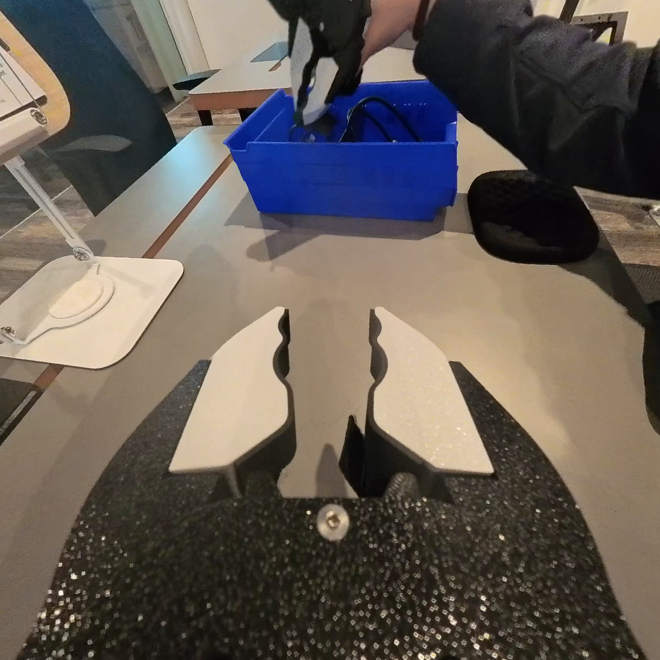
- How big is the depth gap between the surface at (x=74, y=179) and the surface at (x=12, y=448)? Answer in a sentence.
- I'd say 59.0 cm.
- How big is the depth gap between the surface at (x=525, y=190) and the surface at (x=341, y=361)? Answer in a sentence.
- I'd say 10.2 cm.
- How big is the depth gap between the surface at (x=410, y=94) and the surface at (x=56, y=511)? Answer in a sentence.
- I'd say 20.9 cm.
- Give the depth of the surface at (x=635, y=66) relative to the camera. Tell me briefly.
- About 22.6 cm from the camera.
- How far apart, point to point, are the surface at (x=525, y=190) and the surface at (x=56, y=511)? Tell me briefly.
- About 59.5 cm apart.
